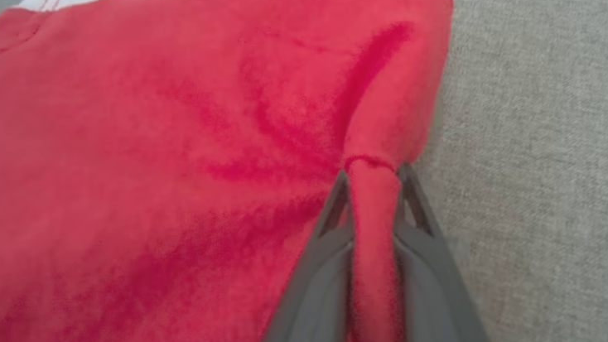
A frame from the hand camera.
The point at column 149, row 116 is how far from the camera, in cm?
14cm

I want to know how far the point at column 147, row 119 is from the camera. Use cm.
14cm

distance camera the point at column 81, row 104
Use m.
0.15m

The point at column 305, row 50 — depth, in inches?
5in

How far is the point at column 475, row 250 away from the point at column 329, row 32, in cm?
8cm

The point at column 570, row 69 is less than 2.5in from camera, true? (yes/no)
no

